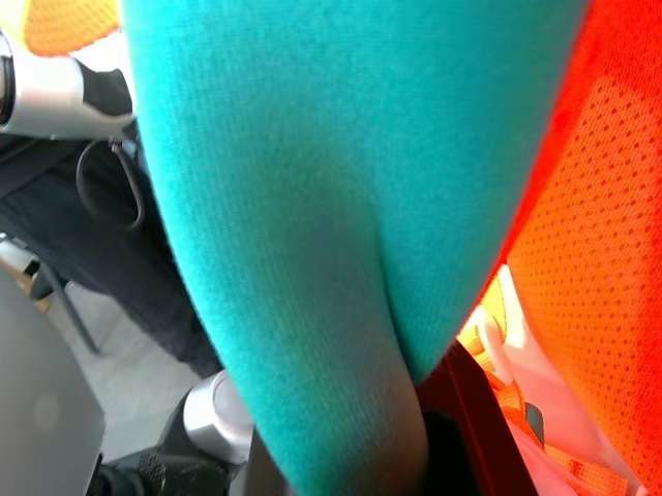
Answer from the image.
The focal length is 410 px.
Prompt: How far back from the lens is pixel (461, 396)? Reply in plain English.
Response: Measured from the camera, pixel (461, 396) is 6.3 cm away.

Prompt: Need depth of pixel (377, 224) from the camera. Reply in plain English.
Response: From the lens, pixel (377, 224) is about 5.3 cm away.

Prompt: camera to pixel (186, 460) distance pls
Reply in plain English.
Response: The depth of pixel (186, 460) is 30.1 cm.

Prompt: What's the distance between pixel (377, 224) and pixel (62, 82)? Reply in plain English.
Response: Pixel (62, 82) lies at a distance from pixel (377, 224) of about 30.9 cm.

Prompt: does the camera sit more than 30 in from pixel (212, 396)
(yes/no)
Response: No

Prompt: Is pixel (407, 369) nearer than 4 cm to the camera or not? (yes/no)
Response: No

